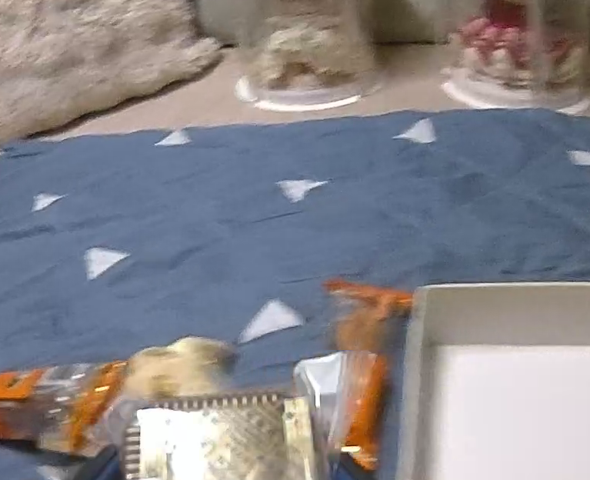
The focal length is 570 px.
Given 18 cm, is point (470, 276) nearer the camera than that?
no
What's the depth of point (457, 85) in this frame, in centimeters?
69.2 cm
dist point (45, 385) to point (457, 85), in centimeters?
59.5 cm
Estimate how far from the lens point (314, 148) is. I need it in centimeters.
57.7 cm
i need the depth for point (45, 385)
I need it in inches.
12.2 in
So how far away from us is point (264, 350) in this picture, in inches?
15.4 in
